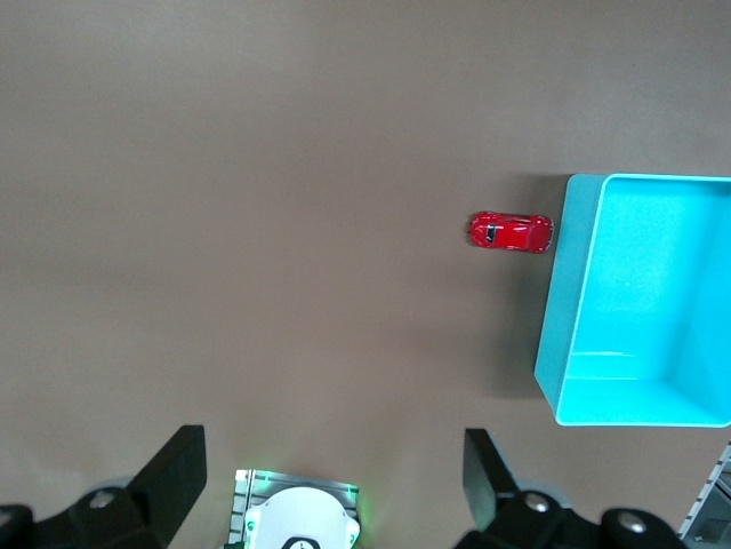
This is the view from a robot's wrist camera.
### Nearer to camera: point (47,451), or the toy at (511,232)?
the toy at (511,232)

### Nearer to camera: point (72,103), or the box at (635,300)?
point (72,103)

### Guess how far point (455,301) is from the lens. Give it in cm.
62.2 cm

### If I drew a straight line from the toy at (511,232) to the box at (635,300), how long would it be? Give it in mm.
230 mm

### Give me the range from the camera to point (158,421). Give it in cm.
66.9 cm

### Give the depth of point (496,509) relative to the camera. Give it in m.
0.112 m

